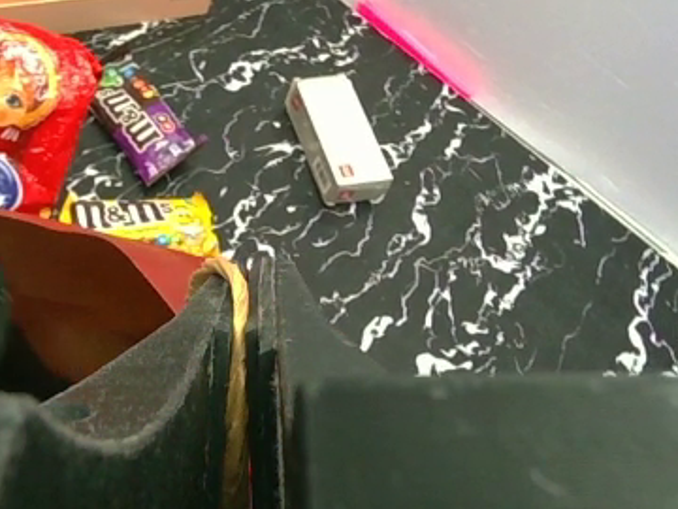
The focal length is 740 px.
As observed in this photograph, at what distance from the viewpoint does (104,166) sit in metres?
0.58

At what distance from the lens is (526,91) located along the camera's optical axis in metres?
0.75

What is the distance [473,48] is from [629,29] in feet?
0.50

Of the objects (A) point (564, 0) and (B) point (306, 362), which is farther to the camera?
(A) point (564, 0)

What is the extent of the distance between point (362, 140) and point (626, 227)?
298 mm

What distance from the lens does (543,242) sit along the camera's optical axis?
706 mm

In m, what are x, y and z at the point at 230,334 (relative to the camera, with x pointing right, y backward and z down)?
(-0.017, -0.116, 0.012)

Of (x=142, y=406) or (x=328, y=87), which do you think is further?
(x=328, y=87)

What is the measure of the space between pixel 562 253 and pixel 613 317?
71 mm

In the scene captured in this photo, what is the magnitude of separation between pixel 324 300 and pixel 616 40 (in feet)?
1.19

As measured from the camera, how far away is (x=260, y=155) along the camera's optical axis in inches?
25.15

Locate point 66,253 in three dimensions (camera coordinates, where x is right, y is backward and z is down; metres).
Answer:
(-0.091, -0.242, 0.000)

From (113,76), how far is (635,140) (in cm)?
49.4

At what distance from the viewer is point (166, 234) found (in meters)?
0.54

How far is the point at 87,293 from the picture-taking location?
0.25 m

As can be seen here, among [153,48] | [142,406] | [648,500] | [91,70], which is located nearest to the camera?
[648,500]

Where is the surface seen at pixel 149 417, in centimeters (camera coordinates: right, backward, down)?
(-1.9, -7.4, 1.6)

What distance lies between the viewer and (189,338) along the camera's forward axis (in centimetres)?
10.3

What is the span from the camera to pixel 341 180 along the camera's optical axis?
2.014ft

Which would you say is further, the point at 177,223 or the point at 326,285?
the point at 326,285

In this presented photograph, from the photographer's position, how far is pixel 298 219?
620 mm

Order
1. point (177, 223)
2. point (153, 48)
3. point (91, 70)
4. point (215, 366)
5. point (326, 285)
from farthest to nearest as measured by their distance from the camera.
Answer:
point (153, 48) > point (326, 285) > point (177, 223) > point (91, 70) > point (215, 366)
